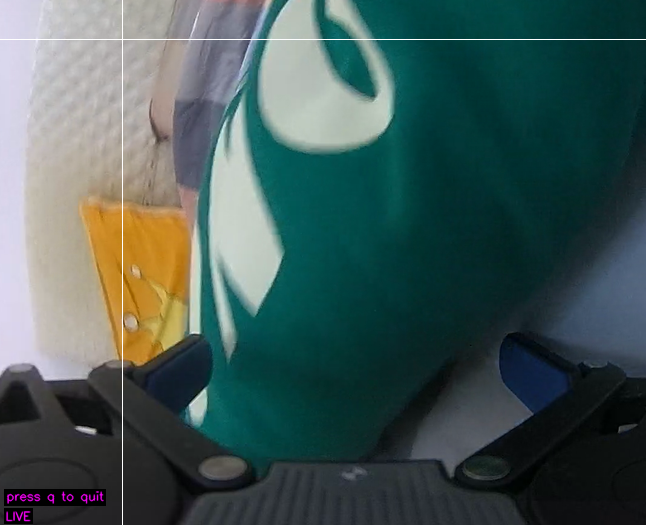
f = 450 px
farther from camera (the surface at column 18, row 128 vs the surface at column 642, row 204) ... The surface at column 18, row 128
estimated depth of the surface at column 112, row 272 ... 107.2cm
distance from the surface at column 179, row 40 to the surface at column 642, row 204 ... 95.0cm
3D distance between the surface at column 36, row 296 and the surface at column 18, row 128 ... 51.4cm
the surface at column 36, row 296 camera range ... 119.2cm
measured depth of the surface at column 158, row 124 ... 97.9cm
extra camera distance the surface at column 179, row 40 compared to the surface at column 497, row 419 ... 68.3cm
